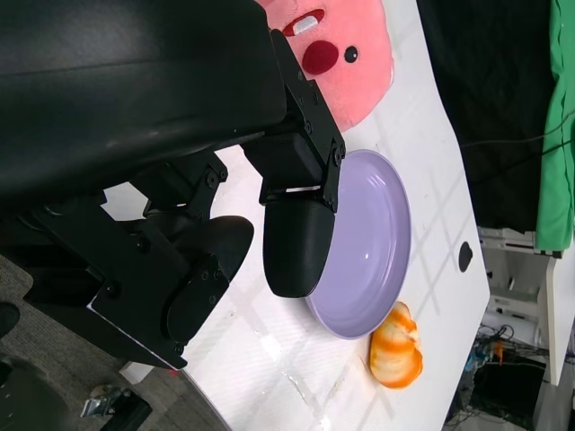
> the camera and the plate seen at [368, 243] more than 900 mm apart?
Nope.
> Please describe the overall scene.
A black robotic gripper extends over a white table holding a purple plate, a pink plush toy and an orange and cream-coloured item that resembles bread. Black and green fabric hangs beyond the table, and a grey floor and assorted equipment are visible around it.
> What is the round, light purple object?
A plate.
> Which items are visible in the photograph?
The photograph shows a black gripper, a plate, a pink plush toy, an orange and cream-coloured item, a white table, and dark and green fabric.
